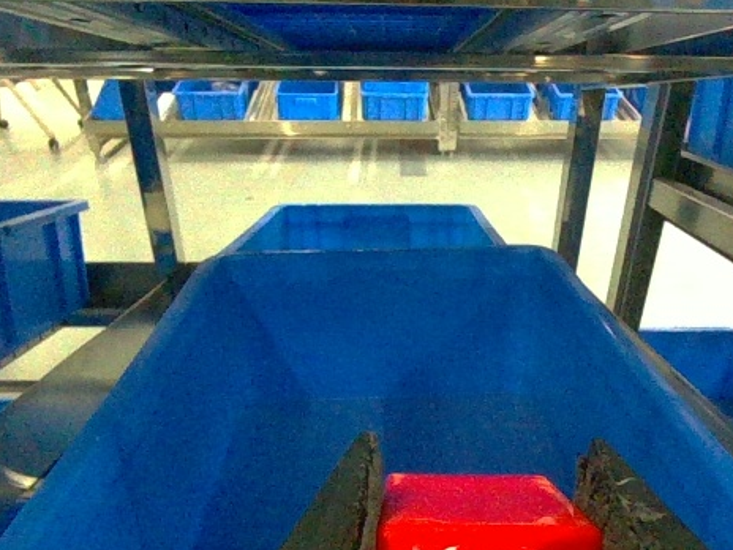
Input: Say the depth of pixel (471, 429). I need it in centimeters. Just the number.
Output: 59.9
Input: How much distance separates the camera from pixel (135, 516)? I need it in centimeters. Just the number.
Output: 35.4
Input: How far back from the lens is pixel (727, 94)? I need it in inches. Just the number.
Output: 33.7
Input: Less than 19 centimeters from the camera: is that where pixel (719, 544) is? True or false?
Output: False.
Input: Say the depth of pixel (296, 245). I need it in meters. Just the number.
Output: 1.046
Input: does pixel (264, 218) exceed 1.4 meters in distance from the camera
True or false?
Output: False.
